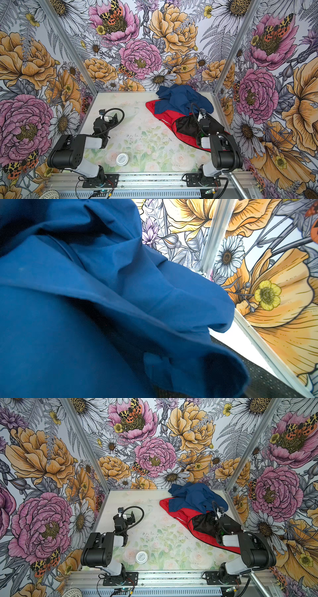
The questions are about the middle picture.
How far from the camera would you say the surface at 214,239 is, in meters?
0.396 meters
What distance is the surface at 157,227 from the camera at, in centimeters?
36.7 centimeters
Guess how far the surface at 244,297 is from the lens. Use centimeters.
32.5 centimeters
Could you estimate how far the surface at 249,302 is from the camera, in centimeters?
30.9 centimeters
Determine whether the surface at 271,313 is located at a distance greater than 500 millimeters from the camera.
No
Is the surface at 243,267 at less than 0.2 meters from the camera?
No
